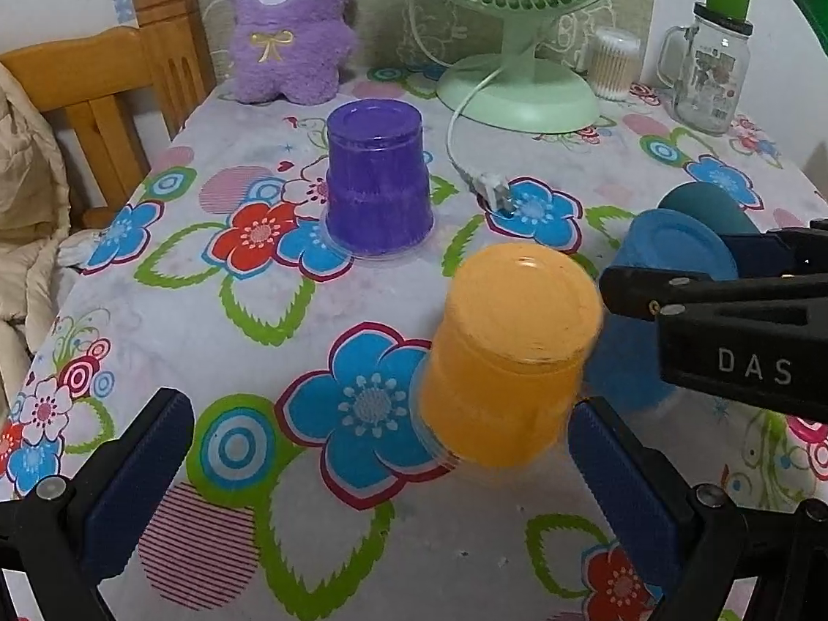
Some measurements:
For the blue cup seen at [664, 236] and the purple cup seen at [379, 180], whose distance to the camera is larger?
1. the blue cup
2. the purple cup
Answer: 2. the purple cup
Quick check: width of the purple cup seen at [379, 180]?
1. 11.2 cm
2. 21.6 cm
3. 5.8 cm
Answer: 3. 5.8 cm
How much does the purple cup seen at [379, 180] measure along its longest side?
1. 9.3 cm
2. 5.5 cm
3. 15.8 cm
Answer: 1. 9.3 cm
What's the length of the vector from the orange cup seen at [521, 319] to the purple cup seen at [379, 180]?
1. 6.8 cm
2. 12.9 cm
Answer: 2. 12.9 cm
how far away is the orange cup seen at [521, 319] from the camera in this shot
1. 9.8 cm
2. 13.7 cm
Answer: 2. 13.7 cm
